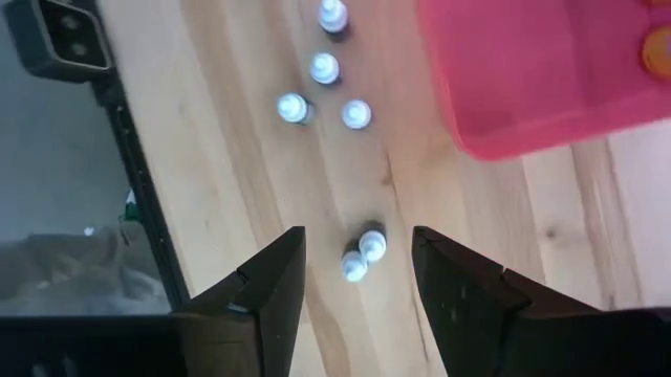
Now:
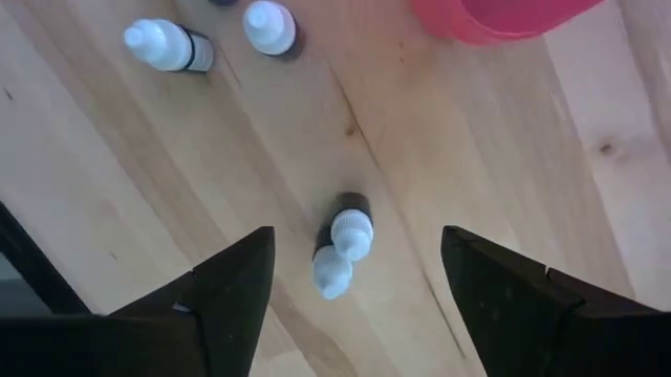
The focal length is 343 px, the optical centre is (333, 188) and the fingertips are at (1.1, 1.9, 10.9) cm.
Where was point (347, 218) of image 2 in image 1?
[371, 235]
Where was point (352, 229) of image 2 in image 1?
[375, 241]
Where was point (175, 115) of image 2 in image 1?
[278, 145]
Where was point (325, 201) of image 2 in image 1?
[358, 223]
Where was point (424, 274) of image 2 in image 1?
[411, 290]
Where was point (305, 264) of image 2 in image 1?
[337, 260]
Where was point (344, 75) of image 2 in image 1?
[390, 148]
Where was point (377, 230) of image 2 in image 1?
[388, 249]
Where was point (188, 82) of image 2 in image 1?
[292, 127]
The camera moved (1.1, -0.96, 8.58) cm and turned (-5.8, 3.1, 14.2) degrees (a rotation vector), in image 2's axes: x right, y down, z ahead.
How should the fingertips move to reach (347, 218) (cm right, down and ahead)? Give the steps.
Match in image 1: (371, 235)
Lens distortion: small
Without the rotation = (371, 235) rotated by (5.8, -3.1, -14.2) degrees = (358, 192)
Disparity in y = 192 - 218 = -26 px
Pixels from centre = 192 - 188 = 4 px
Depth = (focal length · move down - pixels from centre · move ahead) / disparity = (343 · (-0.96) - 4 · 8.58) / (-26) = (-329.28 - 34.32) / (-26) = -363.6 / (-26) = 14.0 cm
Right of the camera = (x - centre x) · depth / focal length = (347 - 333) · 14.0 / 343 = 0.6 cm
Down from the camera = (y - centre y) · depth / focal length = (218 - 188) · 14.0 / 343 = 1.2 cm
From the fingertips = (right, down, depth) - fingertips = (0.6, 1.2, 14.0) - (1.1, 1.9, 10.9) = (-0.5, -0.7, 3.1) cm
If I closed now, would that point be between the fingertips? no
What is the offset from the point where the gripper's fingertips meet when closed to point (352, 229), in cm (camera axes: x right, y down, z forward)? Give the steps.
Match in image 1: (375, 241)
Lens distortion: small
Without the rotation = (375, 241) rotated by (5.8, -3.1, -14.2) degrees = (363, 197)
Disparity in y = 197 - 229 = -32 px
Pixels from centre = 197 - 188 = 9 px
Depth = (focal length · move down - pixels from centre · move ahead) / disparity = (343 · (-0.96) - 9 · 8.58) / (-32) = (-329.28 - 77.22) / (-32) = -406.5 / (-32) = 12.7 cm
Right of the camera = (x - centre x) · depth / focal length = (352 - 333) · 12.7 / 343 = 0.7 cm
Down from the camera = (y - centre y) · depth / focal length = (229 - 188) · 12.7 / 343 = 1.5 cm
From the fingertips = (right, down, depth) - fingertips = (0.7, 1.5, 12.7) - (1.1, 1.9, 10.9) = (-0.4, -0.4, 1.8) cm
If I closed now, would that point be between the fingertips? no
